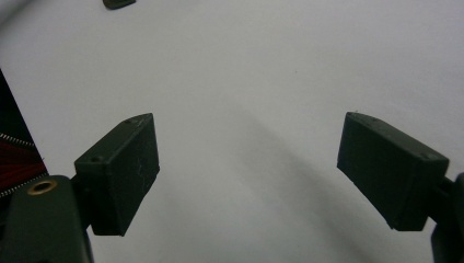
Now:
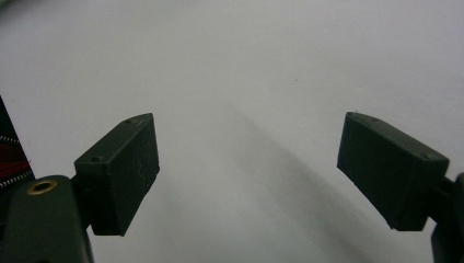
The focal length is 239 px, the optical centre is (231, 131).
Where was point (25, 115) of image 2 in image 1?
[38, 116]
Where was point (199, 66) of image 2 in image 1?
[204, 66]
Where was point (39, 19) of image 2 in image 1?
[51, 22]
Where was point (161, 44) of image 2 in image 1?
[167, 45]
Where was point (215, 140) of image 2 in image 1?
[219, 140]
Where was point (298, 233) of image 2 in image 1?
[301, 233]
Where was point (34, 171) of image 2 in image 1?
[46, 170]
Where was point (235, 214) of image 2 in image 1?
[239, 212]
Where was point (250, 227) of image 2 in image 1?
[253, 226]
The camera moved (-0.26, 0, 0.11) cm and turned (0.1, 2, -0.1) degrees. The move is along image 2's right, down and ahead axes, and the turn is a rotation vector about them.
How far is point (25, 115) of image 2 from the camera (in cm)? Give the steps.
Match in image 1: (38, 116)
Lens distortion: small
Without the rotation = (38, 116) rotated by (-0.1, -2, 0.1) degrees = (24, 116)
Disparity in x = 24 - 25 = -1 px, too small to triangulate
Depth by eye ≈ 22.8 cm
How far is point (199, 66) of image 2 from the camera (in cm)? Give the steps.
Match in image 1: (204, 66)
Lens distortion: small
Without the rotation = (204, 66) rotated by (-0.1, -2, 0.1) degrees = (196, 66)
Disparity in x = 196 - 199 = -3 px, too small to triangulate
Depth by eye ≈ 19.7 cm
